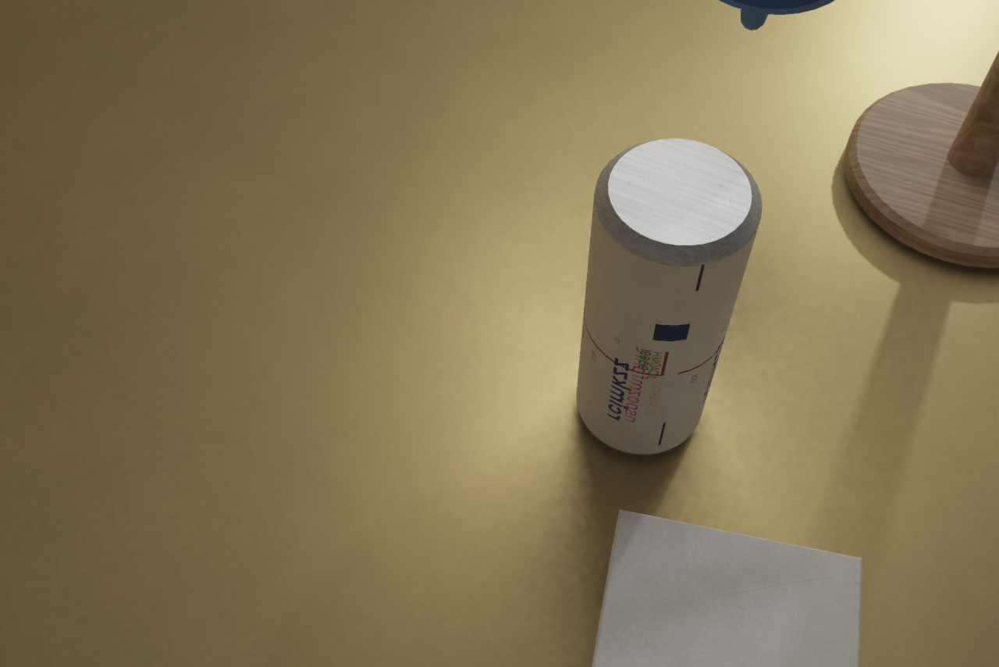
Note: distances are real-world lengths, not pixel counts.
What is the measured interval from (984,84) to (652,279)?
0.765 feet

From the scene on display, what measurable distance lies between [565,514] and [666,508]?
0.04 metres

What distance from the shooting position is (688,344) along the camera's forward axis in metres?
0.34

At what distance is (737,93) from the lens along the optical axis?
0.53 m

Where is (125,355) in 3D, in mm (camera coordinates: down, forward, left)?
(10, 444, 166)

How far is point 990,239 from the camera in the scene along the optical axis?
0.46 metres

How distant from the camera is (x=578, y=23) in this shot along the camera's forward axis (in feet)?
1.85

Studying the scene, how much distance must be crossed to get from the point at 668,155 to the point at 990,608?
0.695ft

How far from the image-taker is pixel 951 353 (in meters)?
0.44

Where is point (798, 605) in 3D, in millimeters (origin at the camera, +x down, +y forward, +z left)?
(90, 329, -98)

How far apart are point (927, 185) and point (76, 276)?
404 mm

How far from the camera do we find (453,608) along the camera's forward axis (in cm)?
37.7

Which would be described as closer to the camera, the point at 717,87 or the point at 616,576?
the point at 616,576

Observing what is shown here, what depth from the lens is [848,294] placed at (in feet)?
1.50

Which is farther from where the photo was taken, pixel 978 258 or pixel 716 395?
pixel 978 258

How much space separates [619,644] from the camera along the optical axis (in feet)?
1.06

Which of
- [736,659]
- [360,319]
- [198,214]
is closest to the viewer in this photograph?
[736,659]

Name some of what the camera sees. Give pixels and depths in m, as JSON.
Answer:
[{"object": "can", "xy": [661, 289], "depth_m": 0.315}]
